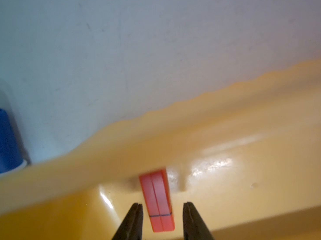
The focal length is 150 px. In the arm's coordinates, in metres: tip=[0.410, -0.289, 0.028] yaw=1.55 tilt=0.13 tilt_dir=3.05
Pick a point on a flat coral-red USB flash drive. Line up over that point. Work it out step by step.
Flat coral-red USB flash drive: pixel (158, 201)
Where the gripper would land: (164, 203)
Error right in the image ≈ -0.004 m
Error up in the image ≈ 0.001 m
Image right, in the arm's axes = (cos(yaw), sin(yaw)) = (cos(1.55), sin(1.55)) = (0.021, 1.000)
Image up, in the arm's axes = (-sin(yaw), cos(yaw)) = (-1.000, 0.021)
Move = error right × image right + error up × image up = -0.004 × (0.021, 1.000) + 0.001 × (-1.000, 0.021) = (-0.001, -0.004) m
Goal = tip + move = (0.410, -0.289) + (-0.001, -0.004) = (0.409, -0.293) m
Length of the move = √((-0.001)² + (-0.004)²) = 0.004 m
Lined up before moving (within 0.02 m)? 0.004 < 0.02, so yes
